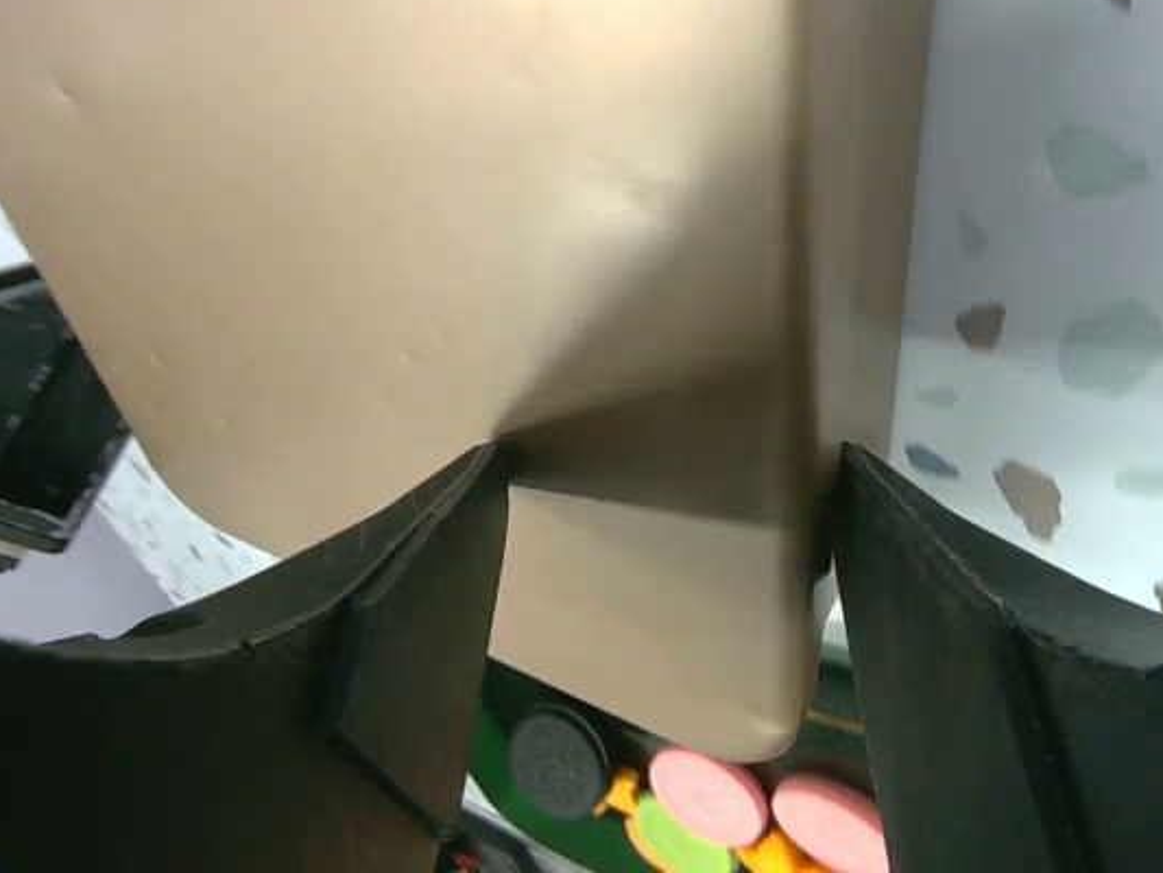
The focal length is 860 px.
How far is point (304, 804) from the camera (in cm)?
6.9
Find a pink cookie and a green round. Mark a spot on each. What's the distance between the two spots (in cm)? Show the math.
Pink cookie: pixel (716, 802), depth ≈ 29.5 cm
Green round: pixel (668, 839), depth ≈ 33.8 cm
Difference across the image ≈ 4.1 cm
Depth difference = 33.8 − 29.5 = 4.3 cm
Total distance = √(difference across the image² + depth difference²) = √(4.1² + 4.3²) = 5.9 cm
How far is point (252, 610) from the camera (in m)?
0.077
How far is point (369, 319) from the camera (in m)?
0.146
